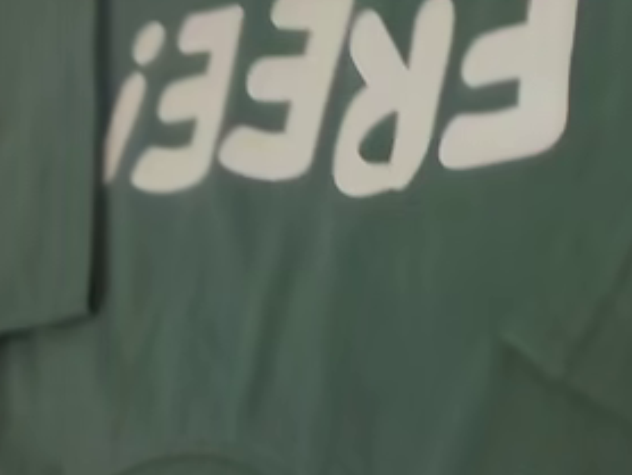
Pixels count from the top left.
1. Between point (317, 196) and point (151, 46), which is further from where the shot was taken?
point (151, 46)
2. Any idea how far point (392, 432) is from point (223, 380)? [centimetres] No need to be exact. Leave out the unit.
6
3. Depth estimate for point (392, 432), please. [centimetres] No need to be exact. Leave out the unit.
30
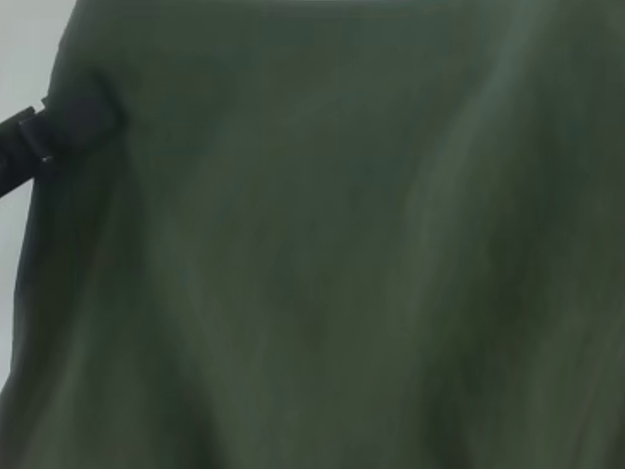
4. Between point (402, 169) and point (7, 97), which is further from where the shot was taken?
point (7, 97)
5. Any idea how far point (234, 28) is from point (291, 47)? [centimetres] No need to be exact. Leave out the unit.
4
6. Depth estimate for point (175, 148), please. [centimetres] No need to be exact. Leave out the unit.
39
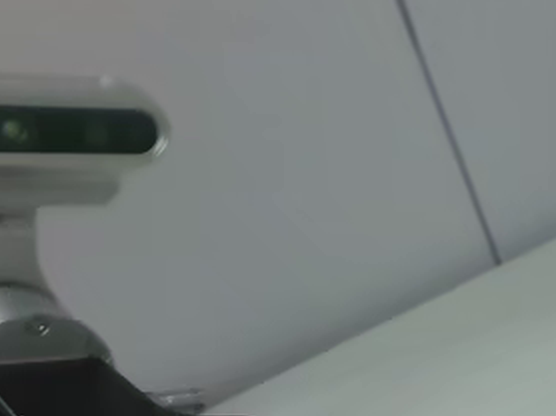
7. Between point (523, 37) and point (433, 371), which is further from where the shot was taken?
point (523, 37)
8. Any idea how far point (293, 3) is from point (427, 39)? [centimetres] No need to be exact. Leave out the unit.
10
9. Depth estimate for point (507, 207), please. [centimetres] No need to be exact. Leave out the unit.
91
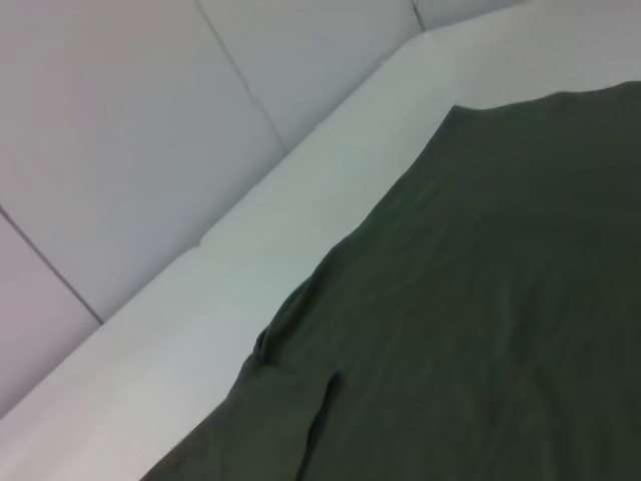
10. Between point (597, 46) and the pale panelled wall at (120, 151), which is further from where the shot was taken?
pale panelled wall at (120, 151)
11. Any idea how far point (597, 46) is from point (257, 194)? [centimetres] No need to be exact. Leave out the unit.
48
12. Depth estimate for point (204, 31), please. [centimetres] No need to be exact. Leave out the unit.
86
